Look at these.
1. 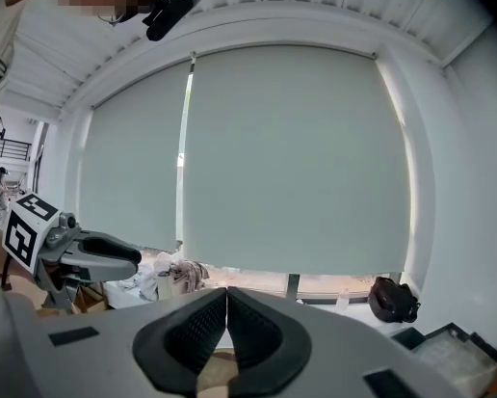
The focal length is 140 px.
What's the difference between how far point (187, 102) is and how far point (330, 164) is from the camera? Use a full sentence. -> Relative to point (330, 164), point (187, 102) is further back by 16.3 centimeters.
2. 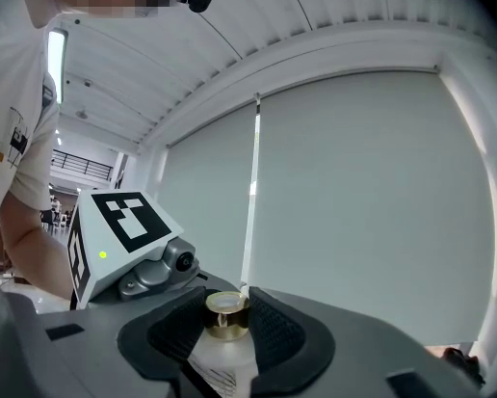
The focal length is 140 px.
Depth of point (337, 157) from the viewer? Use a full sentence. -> The depth at point (337, 157) is 88.0 centimeters.
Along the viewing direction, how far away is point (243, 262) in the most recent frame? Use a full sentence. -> From the lens, point (243, 262) in the most recent frame is about 104.1 centimeters away.
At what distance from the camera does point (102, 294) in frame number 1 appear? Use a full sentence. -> Looking through the camera, point (102, 294) in frame number 1 is about 81.5 centimeters away.
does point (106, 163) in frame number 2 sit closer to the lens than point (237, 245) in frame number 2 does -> no
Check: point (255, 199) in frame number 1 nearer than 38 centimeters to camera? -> no
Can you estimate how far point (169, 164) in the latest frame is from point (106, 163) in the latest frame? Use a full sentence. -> The real-world distance between point (106, 163) in the latest frame and point (169, 164) in the latest frame is approximately 708.7 centimeters.
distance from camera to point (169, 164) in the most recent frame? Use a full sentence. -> Measured from the camera, point (169, 164) in the most recent frame is 215.4 centimeters away.
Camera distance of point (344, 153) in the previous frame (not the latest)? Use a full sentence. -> The estimated depth of point (344, 153) in the previous frame (not the latest) from the camera is 89.1 centimeters.
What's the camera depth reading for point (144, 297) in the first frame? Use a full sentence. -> The camera sees point (144, 297) in the first frame at a depth of 77.2 centimeters.
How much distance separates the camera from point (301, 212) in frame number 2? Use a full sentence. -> The depth at point (301, 212) in frame number 2 is 92.4 centimeters.
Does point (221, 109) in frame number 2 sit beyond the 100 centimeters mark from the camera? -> yes
